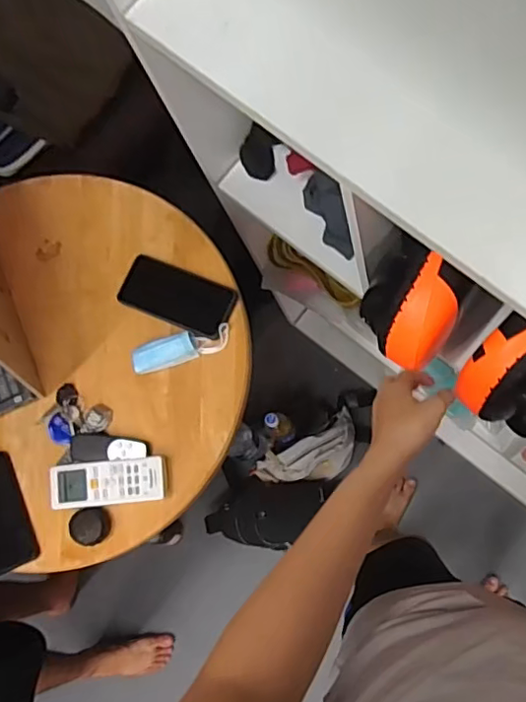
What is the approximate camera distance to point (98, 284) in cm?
94.2

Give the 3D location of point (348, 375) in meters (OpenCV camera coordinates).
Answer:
(0.254, 0.081, 1.613)

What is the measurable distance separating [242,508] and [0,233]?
0.796m

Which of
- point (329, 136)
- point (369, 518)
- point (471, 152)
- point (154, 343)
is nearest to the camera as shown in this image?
point (369, 518)

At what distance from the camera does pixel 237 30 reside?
761 mm

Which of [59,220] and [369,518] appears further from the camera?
[59,220]

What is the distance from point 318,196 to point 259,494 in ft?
2.549

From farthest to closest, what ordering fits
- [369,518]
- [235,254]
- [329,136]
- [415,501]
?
[235,254] > [415,501] > [329,136] > [369,518]

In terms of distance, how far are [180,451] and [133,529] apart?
128 millimetres

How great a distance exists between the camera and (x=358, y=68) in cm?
74.1

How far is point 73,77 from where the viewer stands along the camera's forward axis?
1.479 metres

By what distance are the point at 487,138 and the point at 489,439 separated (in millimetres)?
657

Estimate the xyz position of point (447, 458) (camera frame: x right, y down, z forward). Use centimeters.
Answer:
(49.4, 29.1, 139.7)

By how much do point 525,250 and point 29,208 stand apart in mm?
745

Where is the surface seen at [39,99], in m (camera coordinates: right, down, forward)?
(-0.457, -0.518, 1.491)

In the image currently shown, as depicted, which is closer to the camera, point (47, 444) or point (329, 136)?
point (329, 136)

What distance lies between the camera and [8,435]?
89.7cm

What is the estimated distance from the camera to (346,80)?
748 millimetres

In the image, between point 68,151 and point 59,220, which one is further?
point 68,151

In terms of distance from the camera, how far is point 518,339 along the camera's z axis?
0.660m

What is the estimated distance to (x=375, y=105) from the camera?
74.1cm

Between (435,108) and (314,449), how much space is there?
0.955 metres

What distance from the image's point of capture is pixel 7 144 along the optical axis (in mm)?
1503
